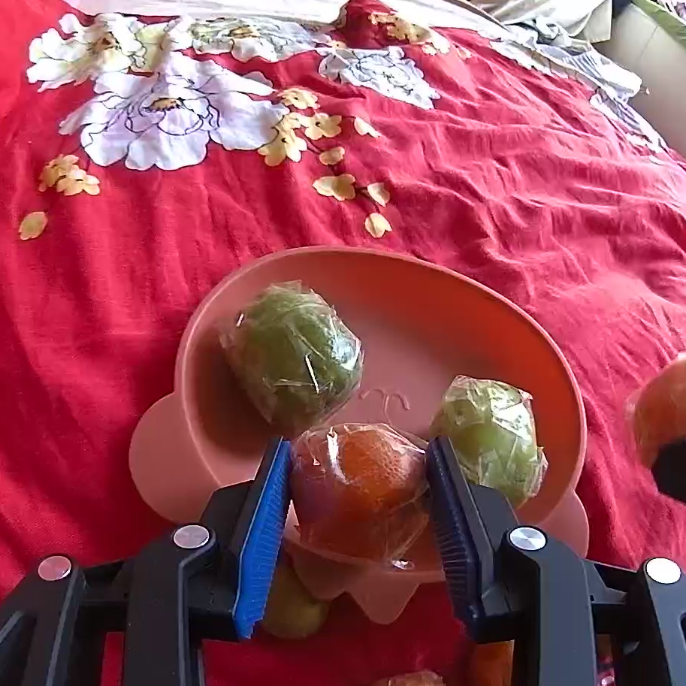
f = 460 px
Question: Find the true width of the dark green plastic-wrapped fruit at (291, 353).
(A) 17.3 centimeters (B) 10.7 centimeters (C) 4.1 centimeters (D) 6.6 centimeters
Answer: (C)

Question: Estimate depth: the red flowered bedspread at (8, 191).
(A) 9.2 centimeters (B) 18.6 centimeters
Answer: (B)

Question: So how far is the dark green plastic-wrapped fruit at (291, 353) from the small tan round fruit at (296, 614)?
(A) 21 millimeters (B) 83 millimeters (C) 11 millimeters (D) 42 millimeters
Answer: (B)

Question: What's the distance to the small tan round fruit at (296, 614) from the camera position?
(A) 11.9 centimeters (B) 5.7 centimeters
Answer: (A)

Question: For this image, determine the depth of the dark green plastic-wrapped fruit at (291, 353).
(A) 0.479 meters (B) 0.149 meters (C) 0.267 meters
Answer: (B)

